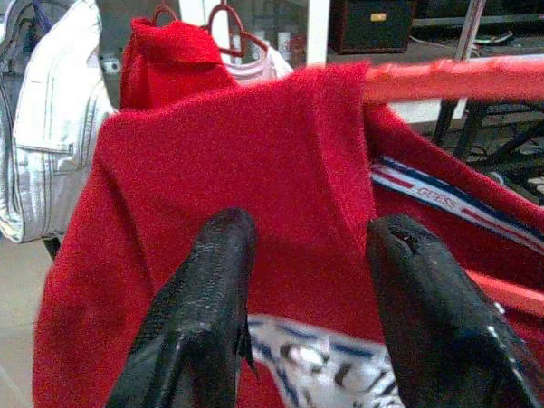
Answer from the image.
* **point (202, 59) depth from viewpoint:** 452mm
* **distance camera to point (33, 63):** 365mm
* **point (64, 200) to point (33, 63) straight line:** 160mm
